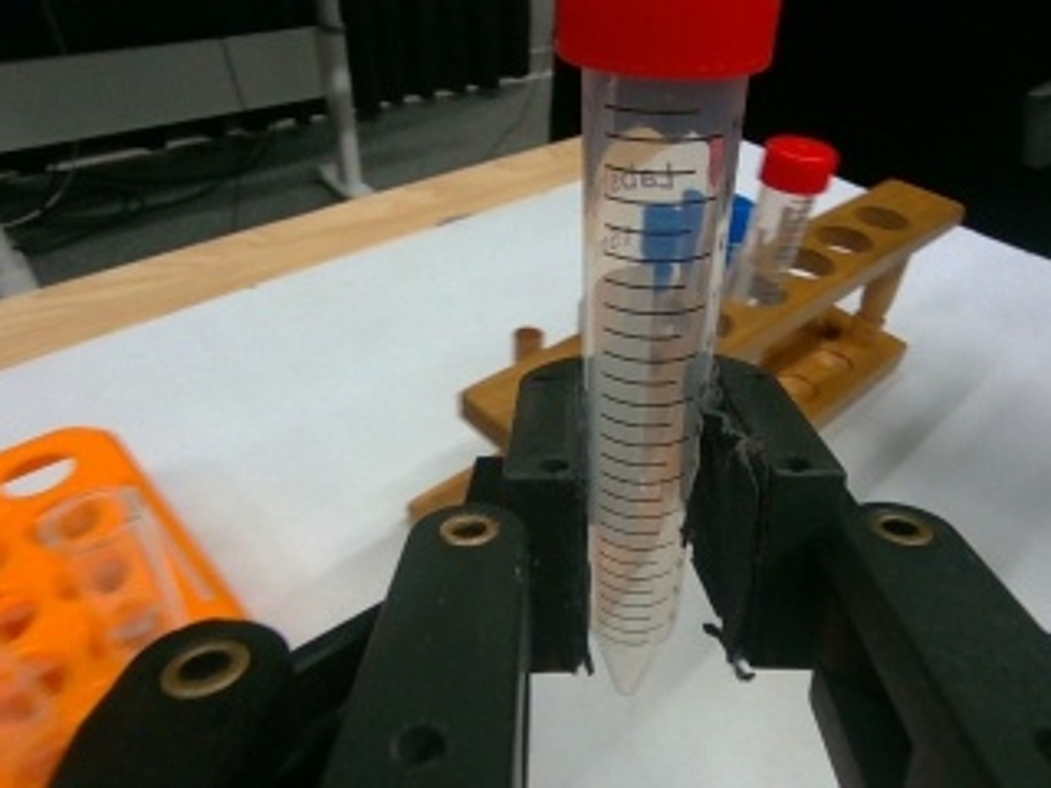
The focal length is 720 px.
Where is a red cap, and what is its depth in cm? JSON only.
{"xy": [674, 41], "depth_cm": 6.0}
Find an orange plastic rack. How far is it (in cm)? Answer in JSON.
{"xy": [41, 609], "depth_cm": 16.9}
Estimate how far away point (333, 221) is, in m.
0.47
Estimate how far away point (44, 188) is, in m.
1.70
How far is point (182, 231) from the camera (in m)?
1.62
